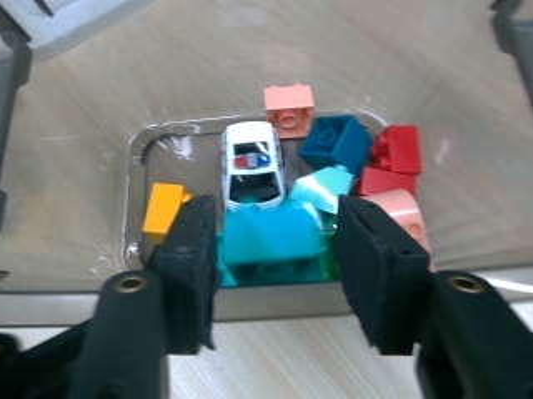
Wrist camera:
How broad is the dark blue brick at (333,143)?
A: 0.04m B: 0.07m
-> A
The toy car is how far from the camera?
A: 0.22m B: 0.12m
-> A
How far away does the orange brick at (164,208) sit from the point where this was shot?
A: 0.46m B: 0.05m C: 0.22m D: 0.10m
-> C
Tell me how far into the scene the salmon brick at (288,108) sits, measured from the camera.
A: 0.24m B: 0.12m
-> A
